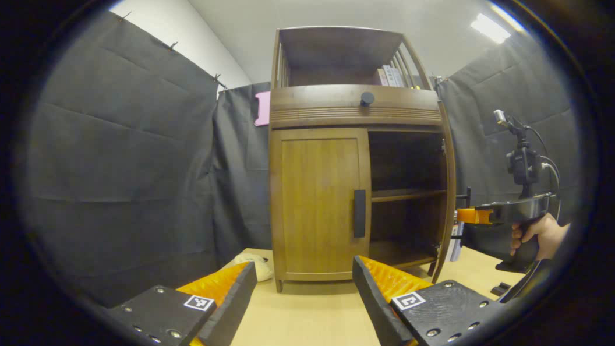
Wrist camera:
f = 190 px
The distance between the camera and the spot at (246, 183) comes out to one thousand two hundred seventy-five millimetres.
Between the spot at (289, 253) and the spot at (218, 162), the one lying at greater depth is the spot at (218, 162).
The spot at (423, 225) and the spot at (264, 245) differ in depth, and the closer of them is the spot at (423, 225).
